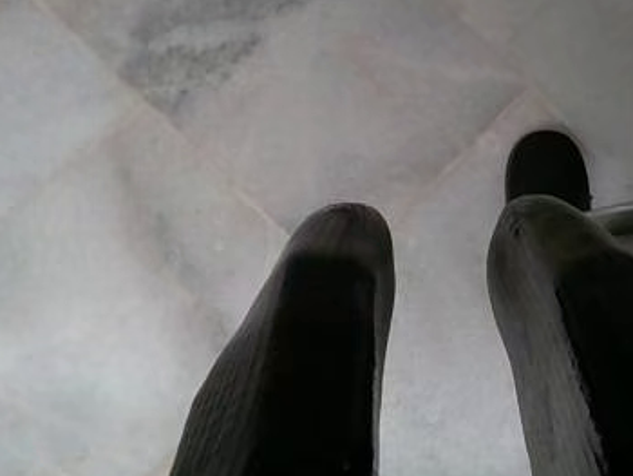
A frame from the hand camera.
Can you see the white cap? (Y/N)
N.
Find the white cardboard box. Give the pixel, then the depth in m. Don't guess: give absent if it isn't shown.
absent
Can you tell if the pale marble floor @ (163,69) is more than 0.4 metres away from the camera? (Y/N)
Don't guess: give absent if it isn't shown.
Y.
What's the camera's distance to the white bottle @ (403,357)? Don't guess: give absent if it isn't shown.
absent
